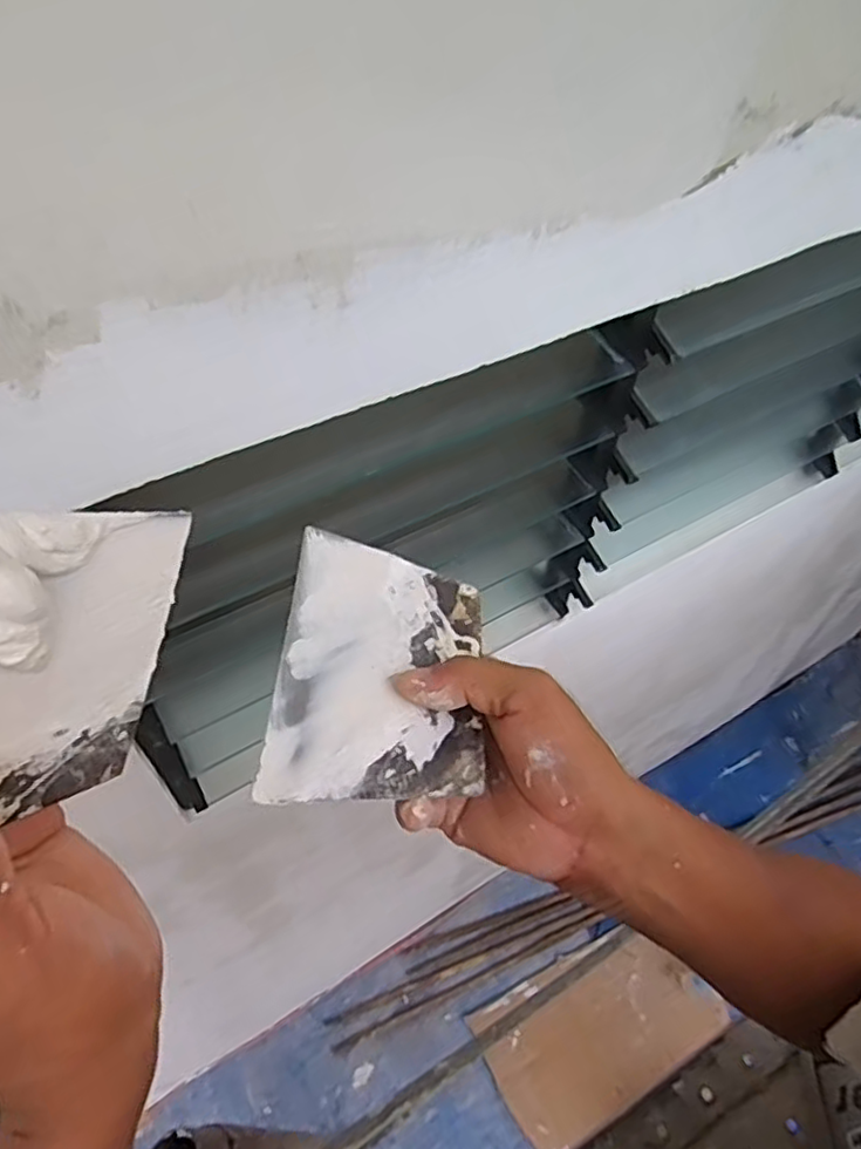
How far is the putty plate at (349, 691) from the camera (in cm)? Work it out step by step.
Edge pixels: (313, 526), (313, 803)
Physical span ~ 12.6 cm
Span in the image = 803 - 526 = 277 px
Focal length ~ 730 px
Depth = focal length * physical span / span in the image = 730 * 12.6 / 277 = 33.2 cm
